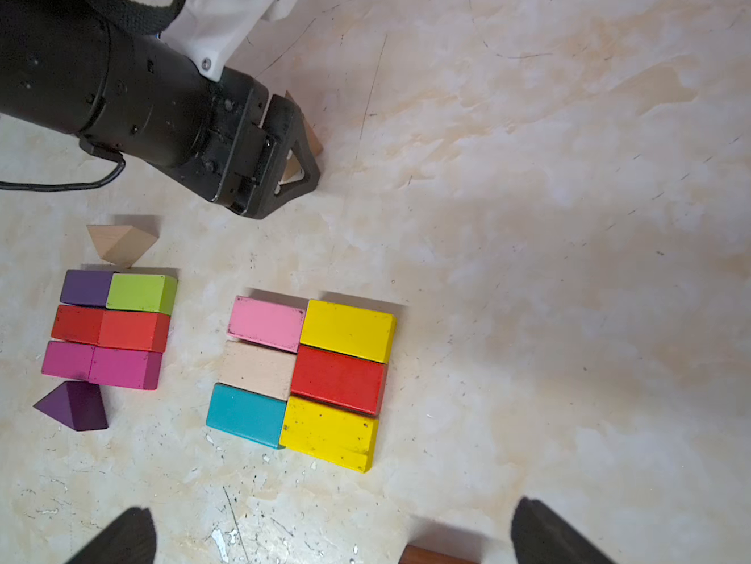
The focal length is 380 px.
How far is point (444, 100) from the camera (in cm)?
28.5
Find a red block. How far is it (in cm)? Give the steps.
Pixel: (343, 380)
Edges: (294, 370), (383, 391)
Span in the image = sqrt((383 - 294)^2 + (391 - 370)^2) = 91 px
Physical span: about 6.2 cm
Depth = focal length * physical span / span in the image = 380 * 6.2 / 91 = 25.9 cm
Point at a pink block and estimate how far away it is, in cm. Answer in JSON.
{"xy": [267, 323], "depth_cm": 27.9}
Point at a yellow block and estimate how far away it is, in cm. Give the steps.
Pixel: (347, 330)
Edges: (304, 320), (392, 339)
Span in the image = sqrt((392 - 304)^2 + (339 - 320)^2) = 90 px
Physical span: about 6.3 cm
Depth = focal length * physical span / span in the image = 380 * 6.3 / 90 = 26.6 cm
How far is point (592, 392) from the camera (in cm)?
21.8
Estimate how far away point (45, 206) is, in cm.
41.7
